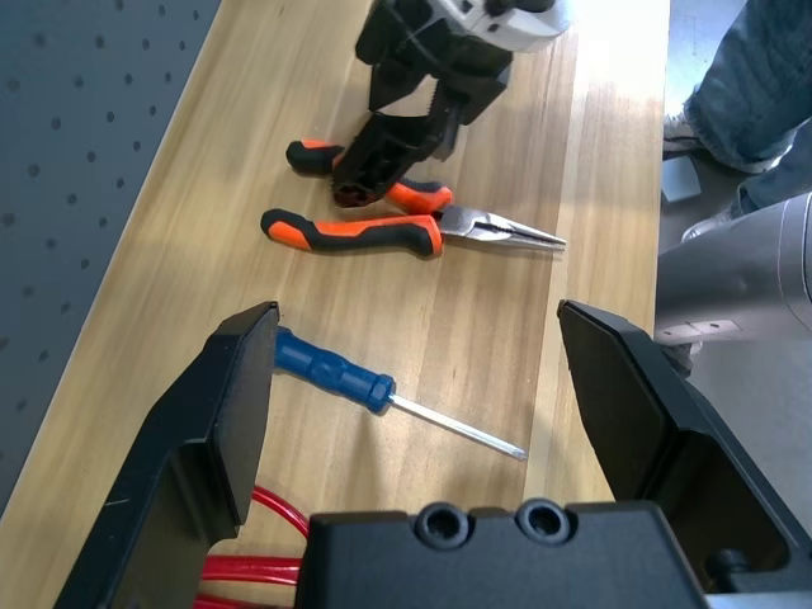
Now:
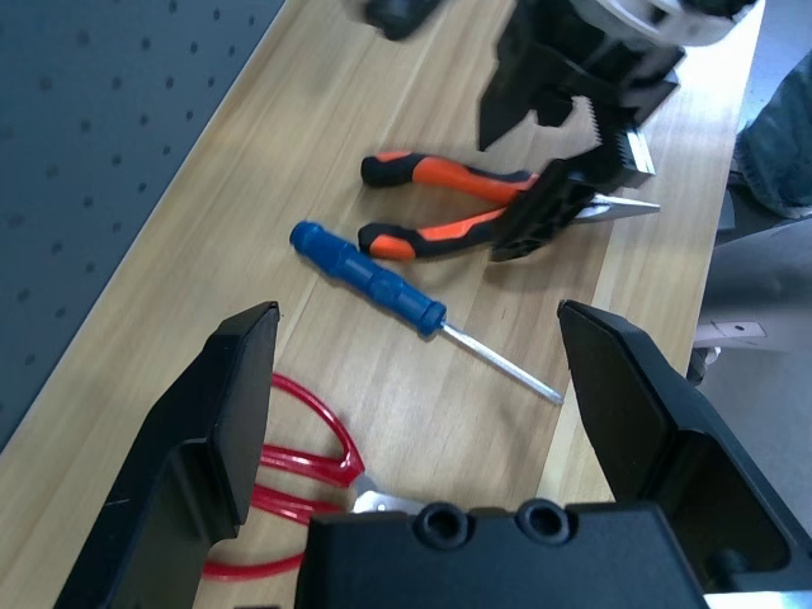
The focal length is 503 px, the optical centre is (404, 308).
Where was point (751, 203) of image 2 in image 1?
[713, 164]
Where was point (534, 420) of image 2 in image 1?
[501, 481]
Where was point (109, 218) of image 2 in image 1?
[31, 347]
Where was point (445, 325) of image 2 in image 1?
[395, 396]
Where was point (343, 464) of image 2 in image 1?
hidden
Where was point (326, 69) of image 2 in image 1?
[239, 141]
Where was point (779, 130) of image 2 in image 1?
[727, 89]
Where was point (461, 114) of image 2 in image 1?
hidden
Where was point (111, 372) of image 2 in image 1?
[60, 503]
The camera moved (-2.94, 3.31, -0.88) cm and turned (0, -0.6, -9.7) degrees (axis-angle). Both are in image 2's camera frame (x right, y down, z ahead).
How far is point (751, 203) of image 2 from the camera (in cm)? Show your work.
Match in image 1: (713, 164)
Lens distortion: small
Without the rotation = (713, 164) rotated by (0, 0.6, 9.7) degrees = (740, 218)
Disparity in y = 218 - 203 = 15 px
Pixels from centre = 218 - 308 = -90 px
Depth = (focal length * move down - pixels from centre * move ahead) / disparity = (503 * 3.31 - (-90) * (-0.88)) / 15 = (1664.93 - 79.2) / 15 = 1585.73 / 15 = 105.7 cm
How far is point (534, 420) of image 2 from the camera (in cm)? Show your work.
Match in image 1: (501, 481)
Lens distortion: small
Without the rotation = (501, 481) rotated by (0, 0.6, 9.7) degrees = (476, 496)
Disparity in y = 496 - 420 = 76 px
Pixels from centre = 496 - 308 = 188 px
Depth = (focal length * move down - pixels from centre * move ahead) / disparity = (503 * 3.31 - 188 * (-0.88)) / 76 = (1664.93 - (-165.44)) / 76 = 1830.37 / 76 = 24.1 cm
